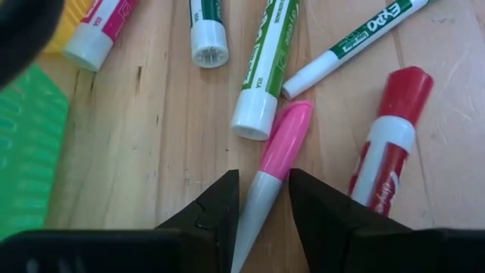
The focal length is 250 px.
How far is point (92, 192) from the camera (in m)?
0.119
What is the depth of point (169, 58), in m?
0.137
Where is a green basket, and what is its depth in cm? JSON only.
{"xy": [34, 103], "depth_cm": 10.5}
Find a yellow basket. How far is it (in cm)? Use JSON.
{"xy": [61, 39], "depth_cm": 12.7}
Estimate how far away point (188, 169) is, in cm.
11.8
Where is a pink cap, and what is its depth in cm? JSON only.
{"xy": [293, 118], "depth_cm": 11.1}
